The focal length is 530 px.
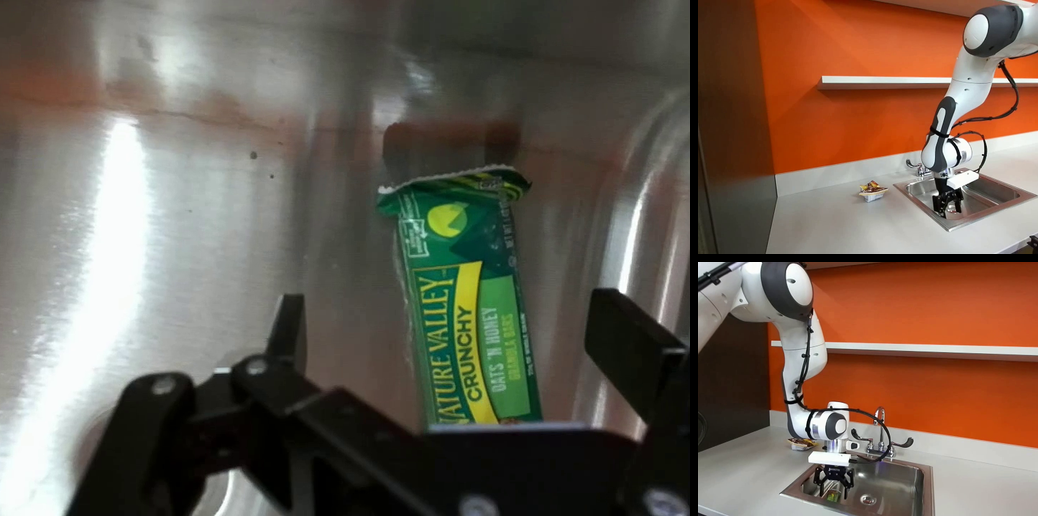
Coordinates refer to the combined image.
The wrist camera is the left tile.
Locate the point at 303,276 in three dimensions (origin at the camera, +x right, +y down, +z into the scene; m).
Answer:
(-0.017, 0.008, 0.217)

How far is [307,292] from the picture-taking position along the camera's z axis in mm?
218

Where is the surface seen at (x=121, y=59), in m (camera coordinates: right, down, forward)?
(-0.087, -0.078, 0.207)

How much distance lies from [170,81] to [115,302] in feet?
0.306

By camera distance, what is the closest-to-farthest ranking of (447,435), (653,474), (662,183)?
(653,474) < (447,435) < (662,183)

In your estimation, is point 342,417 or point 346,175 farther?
point 346,175

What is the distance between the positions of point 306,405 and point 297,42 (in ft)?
0.504

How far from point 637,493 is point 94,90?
0.219 meters

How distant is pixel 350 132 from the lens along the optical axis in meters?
0.209

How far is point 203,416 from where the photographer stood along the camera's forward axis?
11.1 cm

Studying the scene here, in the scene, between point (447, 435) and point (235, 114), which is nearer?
point (447, 435)

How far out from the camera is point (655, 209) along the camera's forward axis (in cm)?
19.9

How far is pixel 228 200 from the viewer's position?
0.704 ft

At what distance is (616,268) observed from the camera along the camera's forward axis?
20.6 centimetres

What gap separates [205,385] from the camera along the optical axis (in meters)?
0.119

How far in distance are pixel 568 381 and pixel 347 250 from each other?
0.342 feet

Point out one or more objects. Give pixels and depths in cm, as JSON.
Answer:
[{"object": "sink floor", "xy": [221, 215], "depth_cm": 21.5}]

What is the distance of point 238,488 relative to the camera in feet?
0.748
